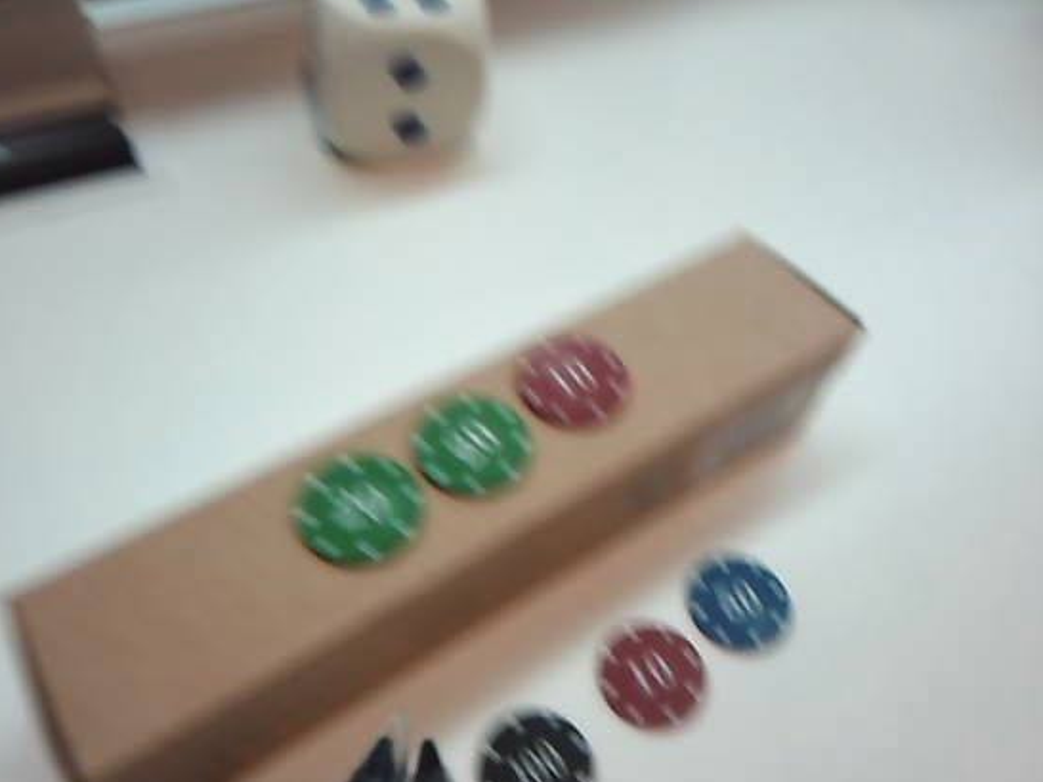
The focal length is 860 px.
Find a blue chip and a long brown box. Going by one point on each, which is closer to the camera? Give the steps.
Blue chip: pixel (740, 607), depth: about 32.5 cm
Long brown box: pixel (188, 651), depth: about 23.6 cm
Comparison: 23.6 < 32.5
Closer: long brown box
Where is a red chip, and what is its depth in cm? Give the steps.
Location: (574, 379)
Opposite edges: (518, 380), (629, 380)
Size in the image = 629 - 518 = 111 px
Actual size: about 3.8 cm
Distance from the camera = focal length * actual size / size in the image = 860 * 3.8 / 111 = 29.4 cm
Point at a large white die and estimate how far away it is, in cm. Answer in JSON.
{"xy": [396, 33], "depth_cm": 40.2}
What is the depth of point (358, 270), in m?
0.41
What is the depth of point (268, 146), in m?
0.46
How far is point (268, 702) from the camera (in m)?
0.24
